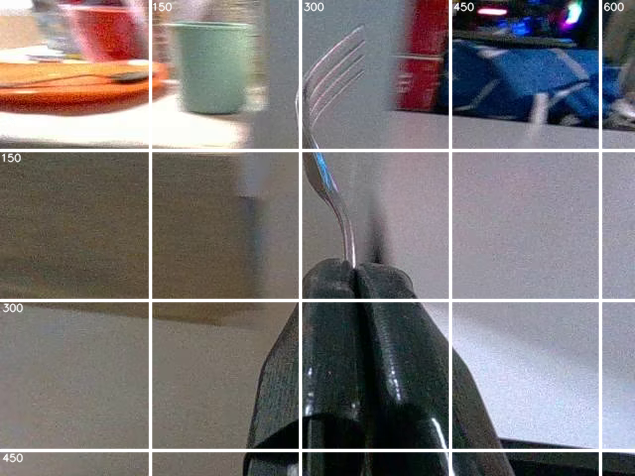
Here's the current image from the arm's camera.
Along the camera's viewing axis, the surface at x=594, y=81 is 82.9 centimeters out.
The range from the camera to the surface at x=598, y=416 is 21.1 centimeters.
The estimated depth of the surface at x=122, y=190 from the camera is 30.5 centimeters.
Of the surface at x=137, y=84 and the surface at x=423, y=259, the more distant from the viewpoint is the surface at x=137, y=84.
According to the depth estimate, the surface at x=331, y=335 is 6.5 centimeters from the camera.
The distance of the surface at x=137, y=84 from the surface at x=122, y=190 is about 19.2 centimeters.
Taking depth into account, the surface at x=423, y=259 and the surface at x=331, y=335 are 28.4 centimeters apart.
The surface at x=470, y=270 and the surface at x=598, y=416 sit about 13.9 centimeters from each other.
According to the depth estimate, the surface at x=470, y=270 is 32.9 centimeters from the camera.
